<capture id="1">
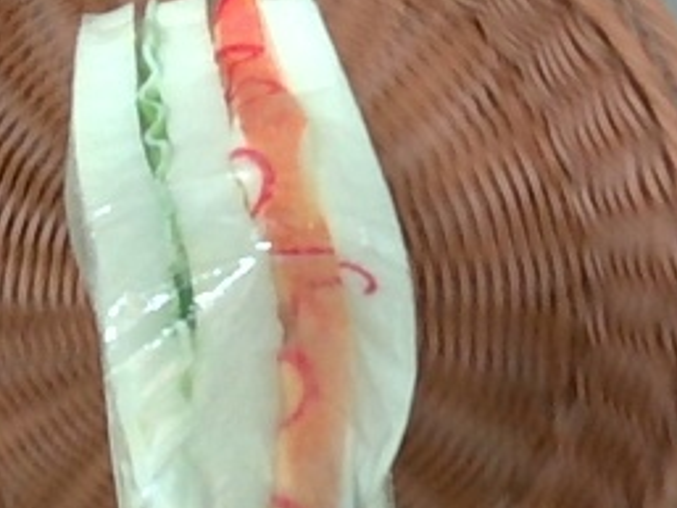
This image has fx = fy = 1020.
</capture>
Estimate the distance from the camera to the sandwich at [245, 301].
0.15 meters.
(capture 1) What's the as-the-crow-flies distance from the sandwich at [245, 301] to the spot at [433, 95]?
0.16 meters.
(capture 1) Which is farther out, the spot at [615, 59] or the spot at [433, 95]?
The spot at [433, 95].
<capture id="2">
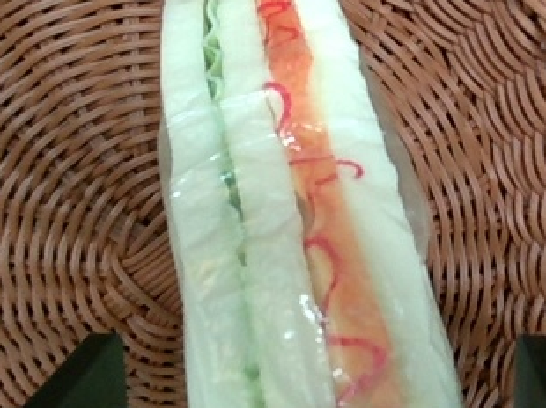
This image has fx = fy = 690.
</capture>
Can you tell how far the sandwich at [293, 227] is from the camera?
0.14 meters.
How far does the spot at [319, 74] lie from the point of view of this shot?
0.16 meters.
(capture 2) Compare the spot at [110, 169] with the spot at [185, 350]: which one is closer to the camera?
The spot at [185, 350].
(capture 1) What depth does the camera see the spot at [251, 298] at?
0.15 meters.
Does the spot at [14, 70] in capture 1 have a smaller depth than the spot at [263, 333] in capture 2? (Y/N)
N.
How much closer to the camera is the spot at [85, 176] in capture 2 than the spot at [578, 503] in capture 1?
0.06 meters.
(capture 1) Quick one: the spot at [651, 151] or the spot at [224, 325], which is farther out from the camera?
The spot at [651, 151].
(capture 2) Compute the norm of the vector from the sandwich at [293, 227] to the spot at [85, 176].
0.12 meters.
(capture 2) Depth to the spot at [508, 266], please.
0.23 meters.
